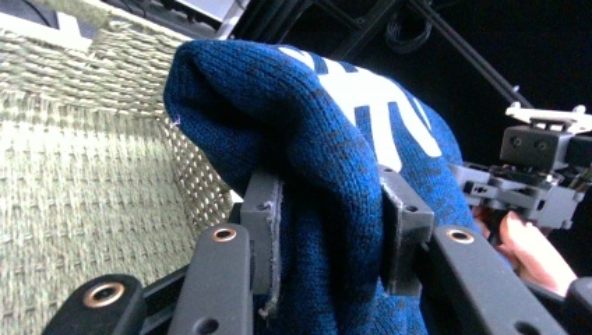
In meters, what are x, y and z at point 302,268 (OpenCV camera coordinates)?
(0.002, 0.028, 0.083)

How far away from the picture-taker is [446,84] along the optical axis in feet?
4.54

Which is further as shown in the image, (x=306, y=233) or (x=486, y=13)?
(x=486, y=13)

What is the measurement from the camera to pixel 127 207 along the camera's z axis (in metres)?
0.27

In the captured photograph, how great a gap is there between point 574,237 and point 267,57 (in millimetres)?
1458

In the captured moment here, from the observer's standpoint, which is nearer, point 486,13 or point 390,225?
point 390,225

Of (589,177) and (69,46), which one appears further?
(69,46)

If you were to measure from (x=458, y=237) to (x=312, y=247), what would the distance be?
0.04m

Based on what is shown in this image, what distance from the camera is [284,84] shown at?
81mm

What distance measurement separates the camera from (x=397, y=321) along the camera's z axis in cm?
9.3

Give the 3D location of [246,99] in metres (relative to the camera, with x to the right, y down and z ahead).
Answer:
(-0.014, -0.019, 0.086)

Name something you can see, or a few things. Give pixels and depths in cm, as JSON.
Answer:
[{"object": "greenish woven basket", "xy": [77, 194], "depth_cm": 25.2}, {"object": "knit", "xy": [328, 210], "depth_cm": 8.4}]

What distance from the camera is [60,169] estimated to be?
256 millimetres

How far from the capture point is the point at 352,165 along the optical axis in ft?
0.26

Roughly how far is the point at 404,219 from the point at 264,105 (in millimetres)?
48

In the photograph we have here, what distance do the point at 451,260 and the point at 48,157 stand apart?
312 mm

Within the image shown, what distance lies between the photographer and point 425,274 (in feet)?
0.23

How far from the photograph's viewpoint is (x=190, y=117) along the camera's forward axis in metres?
0.10
